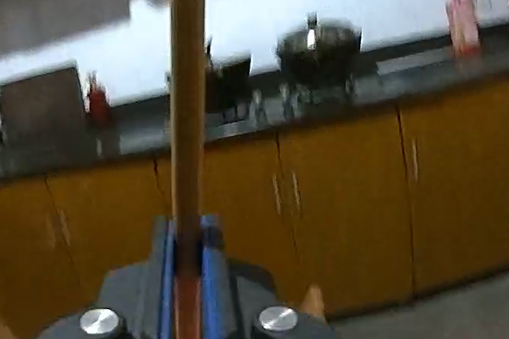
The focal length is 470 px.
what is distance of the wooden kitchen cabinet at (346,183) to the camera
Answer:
It's about 136.7 centimeters away.
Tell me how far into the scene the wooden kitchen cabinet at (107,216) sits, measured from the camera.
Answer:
Somewhere near 149.5 centimeters.
